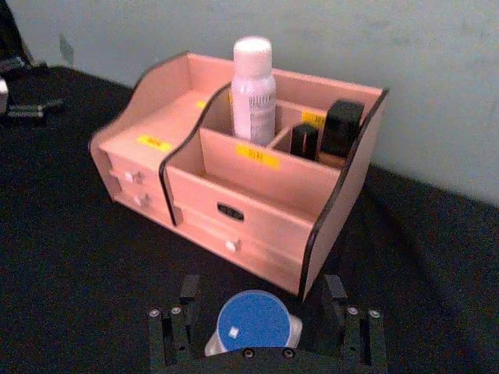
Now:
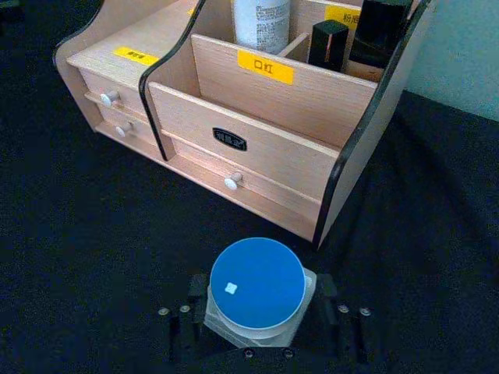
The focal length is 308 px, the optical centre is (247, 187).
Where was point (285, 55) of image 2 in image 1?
[273, 146]
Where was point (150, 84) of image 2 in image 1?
[168, 168]
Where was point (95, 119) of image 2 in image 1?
[115, 190]
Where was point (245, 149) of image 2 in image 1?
[242, 219]
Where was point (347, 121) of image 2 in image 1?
[320, 198]
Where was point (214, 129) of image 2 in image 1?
[218, 204]
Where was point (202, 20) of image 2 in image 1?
[208, 117]
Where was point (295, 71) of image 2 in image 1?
[280, 160]
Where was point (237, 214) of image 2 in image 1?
[235, 272]
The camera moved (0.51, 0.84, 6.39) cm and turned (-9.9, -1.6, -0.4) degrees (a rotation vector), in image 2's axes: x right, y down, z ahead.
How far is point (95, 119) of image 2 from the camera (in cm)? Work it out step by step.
Same point in image 1: (115, 190)
Lens distortion: small
Without the rotation = (115, 190) rotated by (9.9, 1.6, 0.4) degrees = (124, 136)
Parallax in x = 124 - 95 = 29 px
Pixels from centre = 124 - 247 = -123 px
Depth = (focal length · move right - pixels from centre · move ahead) / parallax = (308 · 0.51 - (-123) · 6.39) / 29 = (157.08 - (-785.97)) / 29 = 943.05 / 29 = 32.5 cm
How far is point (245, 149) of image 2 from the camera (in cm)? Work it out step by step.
Same point in image 1: (242, 219)
Lens distortion: small
Without the rotation = (242, 219) rotated by (9.9, 1.6, 0.4) degrees = (251, 166)
Parallax in y = 166 - 149 = 17 px
Pixels from centre = 166 - 187 = -21 px
Depth = (focal length · move down - pixels from centre · move ahead) / parallax = (308 · 0.84 - (-21) · 6.39) / 17 = (258.72 - (-134.19)) / 17 = 392.91 / 17 = 23.1 cm
